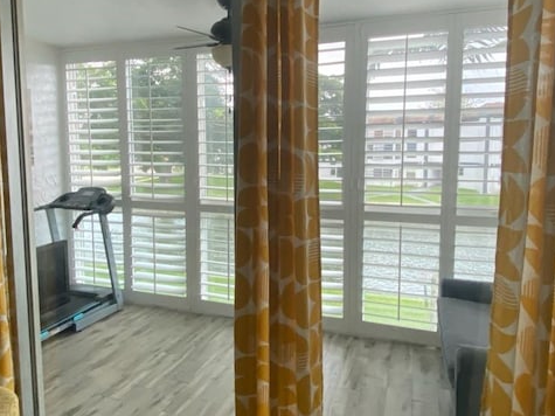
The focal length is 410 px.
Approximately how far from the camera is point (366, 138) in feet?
9.47

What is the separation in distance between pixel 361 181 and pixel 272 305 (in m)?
1.81

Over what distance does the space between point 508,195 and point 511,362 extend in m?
0.43

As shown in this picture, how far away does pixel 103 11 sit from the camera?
2.66 metres

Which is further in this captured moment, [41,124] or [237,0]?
[41,124]

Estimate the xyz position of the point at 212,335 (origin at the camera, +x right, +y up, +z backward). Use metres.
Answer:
(-0.51, -0.98, -3.16)

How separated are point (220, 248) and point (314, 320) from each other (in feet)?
6.80

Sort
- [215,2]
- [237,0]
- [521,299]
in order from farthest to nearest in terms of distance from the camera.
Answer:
1. [215,2]
2. [237,0]
3. [521,299]

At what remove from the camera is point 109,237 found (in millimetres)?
3619

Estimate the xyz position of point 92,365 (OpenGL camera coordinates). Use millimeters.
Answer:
(-1226, -1040, -2707)

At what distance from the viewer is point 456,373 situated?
5.52 ft

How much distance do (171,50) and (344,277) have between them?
230 cm

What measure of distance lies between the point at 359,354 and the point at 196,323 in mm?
1327

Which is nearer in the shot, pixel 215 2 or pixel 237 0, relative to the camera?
pixel 237 0

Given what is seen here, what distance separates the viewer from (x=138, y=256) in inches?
144

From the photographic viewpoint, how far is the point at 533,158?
1.03 meters

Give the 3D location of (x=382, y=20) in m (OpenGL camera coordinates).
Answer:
(0.72, 1.28, -2.77)

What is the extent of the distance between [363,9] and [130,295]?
3044 millimetres

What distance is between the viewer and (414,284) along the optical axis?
287 cm

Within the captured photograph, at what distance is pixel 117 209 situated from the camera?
12.1ft

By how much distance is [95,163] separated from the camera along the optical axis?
3.64 m

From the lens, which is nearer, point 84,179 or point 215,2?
point 215,2

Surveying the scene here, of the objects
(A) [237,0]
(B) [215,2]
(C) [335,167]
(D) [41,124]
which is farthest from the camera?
(D) [41,124]
